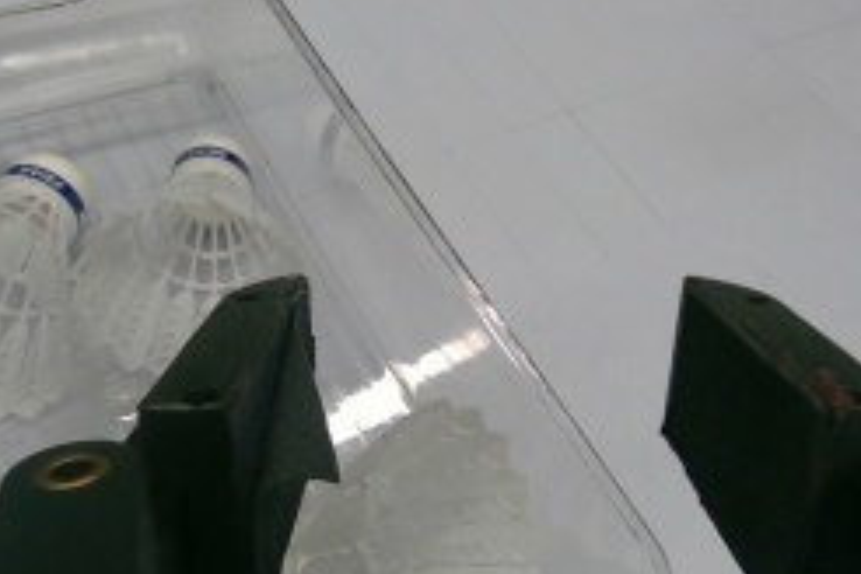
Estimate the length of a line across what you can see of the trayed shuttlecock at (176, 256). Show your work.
True span ≈ 6.5 cm
Opposite edges: (86, 328), (254, 196)
Apparent span = √((254 - 86)² + (328 - 196)²) = 214 px
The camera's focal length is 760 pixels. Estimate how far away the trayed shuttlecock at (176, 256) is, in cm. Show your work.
Depth = focal length · true span / apparent span = 760 · 6.5 / 214 = 23.1 cm
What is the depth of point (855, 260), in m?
0.306
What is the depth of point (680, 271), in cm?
28.7
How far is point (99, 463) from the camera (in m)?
0.076
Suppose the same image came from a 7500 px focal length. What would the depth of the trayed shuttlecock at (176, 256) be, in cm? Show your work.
Depth = focal length · true span / apparent span = 7500 · 6.5 / 214 = 227.8 cm
